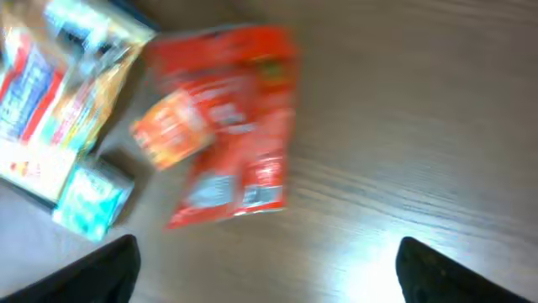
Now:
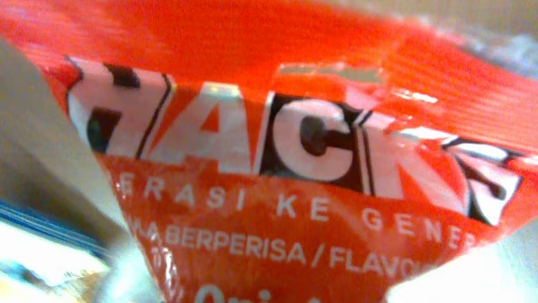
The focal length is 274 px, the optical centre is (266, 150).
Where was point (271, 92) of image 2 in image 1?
out of view
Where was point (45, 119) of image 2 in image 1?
out of view
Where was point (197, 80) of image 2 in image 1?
out of view
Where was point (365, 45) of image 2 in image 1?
out of view
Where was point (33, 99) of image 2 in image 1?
out of view
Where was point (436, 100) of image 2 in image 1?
out of view
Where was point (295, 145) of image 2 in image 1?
out of view
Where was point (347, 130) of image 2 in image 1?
out of view
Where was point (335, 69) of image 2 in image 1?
out of view
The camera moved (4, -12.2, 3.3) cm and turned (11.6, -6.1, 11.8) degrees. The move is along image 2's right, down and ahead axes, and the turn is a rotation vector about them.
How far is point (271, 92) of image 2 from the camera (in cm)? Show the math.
Same point in image 1: out of view, so can't triangulate
Depth by eye ≈ 20.7 cm
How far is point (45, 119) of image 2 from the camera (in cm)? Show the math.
Same point in image 1: out of view, so can't triangulate
Depth by eye ≈ 24.3 cm
